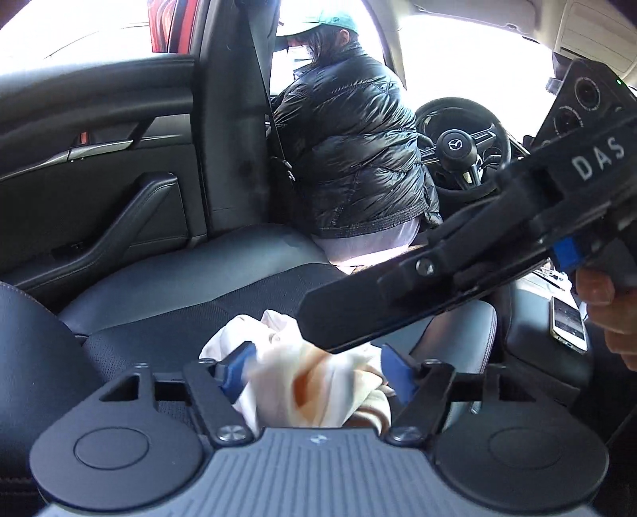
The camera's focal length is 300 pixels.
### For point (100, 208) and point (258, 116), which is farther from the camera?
Point (258, 116).

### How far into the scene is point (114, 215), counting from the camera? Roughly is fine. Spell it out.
Forty centimetres.

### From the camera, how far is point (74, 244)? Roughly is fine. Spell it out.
Thirty-seven centimetres.

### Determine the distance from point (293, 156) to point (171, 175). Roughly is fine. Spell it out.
Twenty-eight centimetres.

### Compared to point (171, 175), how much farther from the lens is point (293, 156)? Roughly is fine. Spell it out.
Eighteen centimetres.

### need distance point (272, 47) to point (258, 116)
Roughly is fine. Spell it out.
Sixteen centimetres.

